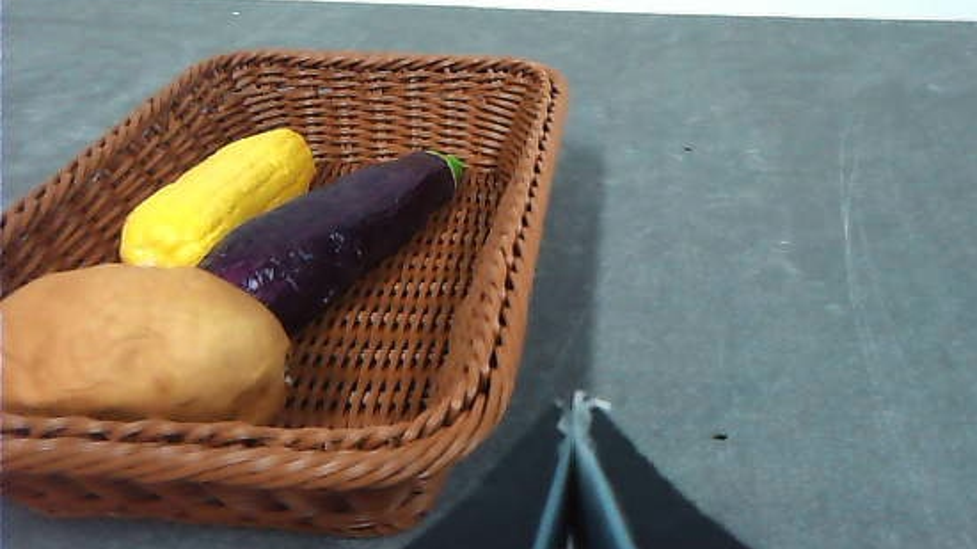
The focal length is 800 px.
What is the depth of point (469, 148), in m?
0.429
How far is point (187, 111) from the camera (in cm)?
38.5
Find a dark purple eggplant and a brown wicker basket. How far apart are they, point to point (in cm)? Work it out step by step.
Dark purple eggplant: pixel (302, 251), depth ≈ 29.8 cm
Brown wicker basket: pixel (404, 373), depth ≈ 29.9 cm
Offset across the image ≈ 5.9 cm
Depth offset = 29.9 − 29.8 = 0.1 cm
Distance = √(offset across the image² + depth offset²) = √(5.9² + 0.1²) = 5.9 cm
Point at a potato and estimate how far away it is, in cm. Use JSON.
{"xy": [103, 340], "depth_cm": 22.4}
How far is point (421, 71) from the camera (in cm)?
41.9
